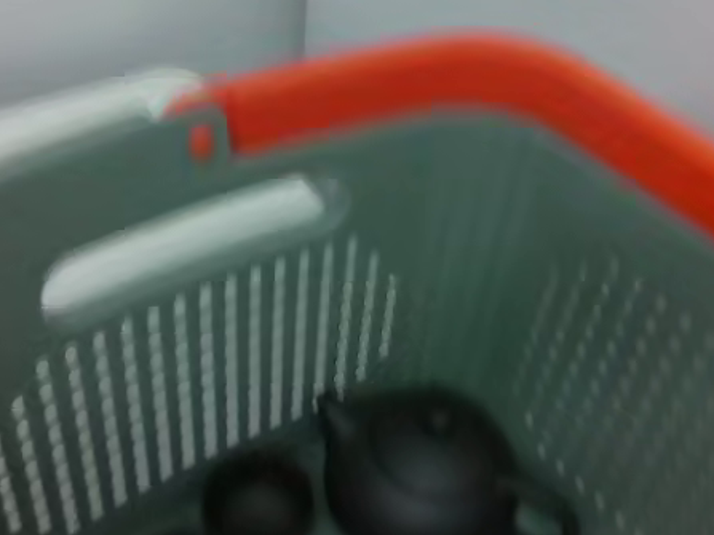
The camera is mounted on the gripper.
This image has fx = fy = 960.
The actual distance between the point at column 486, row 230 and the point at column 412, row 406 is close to 0.083 m.
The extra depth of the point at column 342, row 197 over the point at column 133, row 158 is 0.069 m.
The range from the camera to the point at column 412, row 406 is 0.410 m.
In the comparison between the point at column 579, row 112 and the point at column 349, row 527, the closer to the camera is the point at column 579, row 112.
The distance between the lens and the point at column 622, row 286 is 0.350 m.
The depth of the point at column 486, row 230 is 0.384 m.
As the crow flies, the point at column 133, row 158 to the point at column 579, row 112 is 0.152 m.
